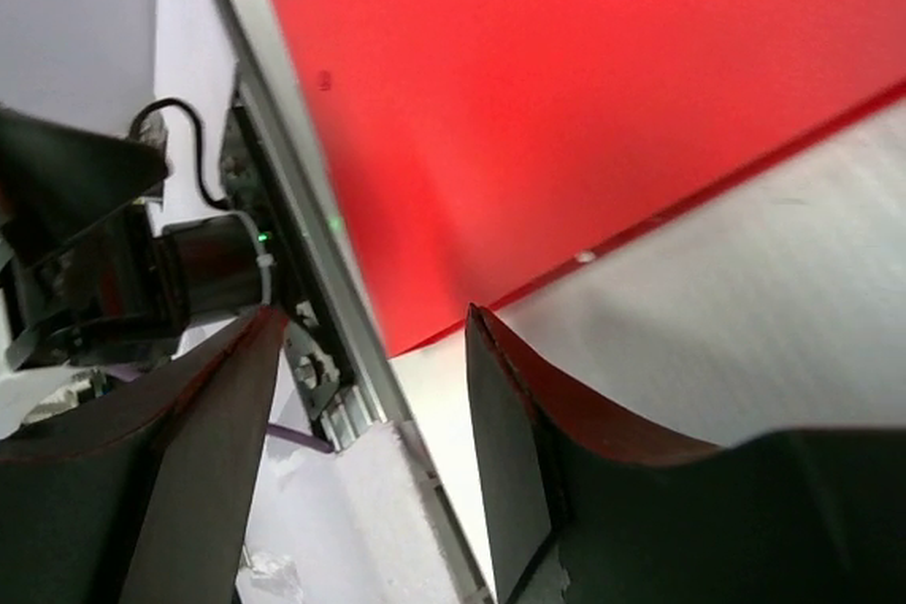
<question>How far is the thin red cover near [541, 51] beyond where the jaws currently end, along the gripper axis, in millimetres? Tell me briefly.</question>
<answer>Approximately 57 mm.</answer>
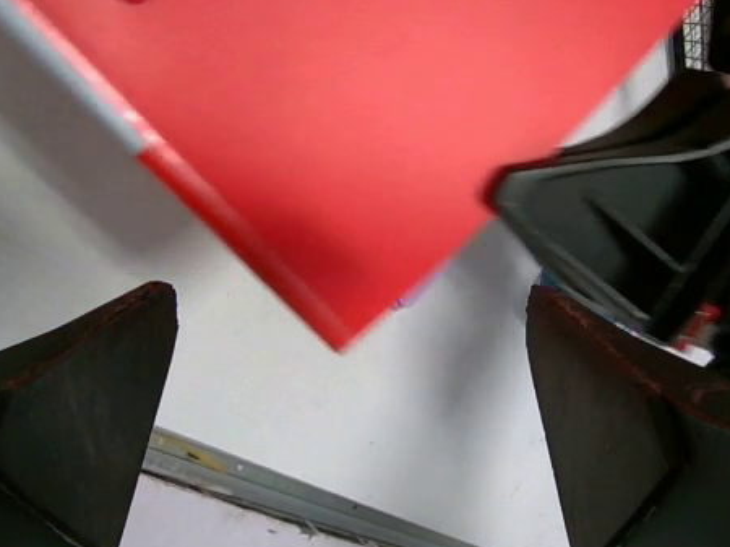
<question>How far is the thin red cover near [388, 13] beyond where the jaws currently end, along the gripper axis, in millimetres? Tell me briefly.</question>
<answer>Approximately 67 mm.</answer>
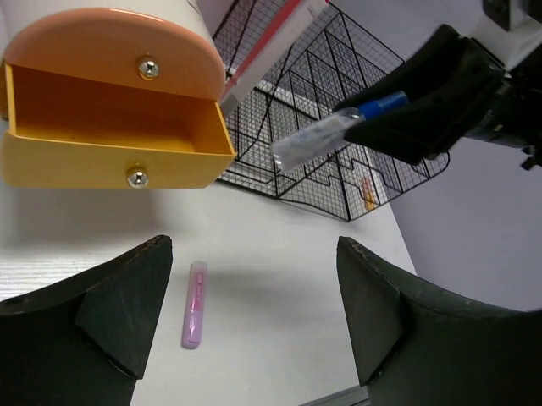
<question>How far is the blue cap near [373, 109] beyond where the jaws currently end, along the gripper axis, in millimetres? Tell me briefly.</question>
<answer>Approximately 183 mm.</answer>
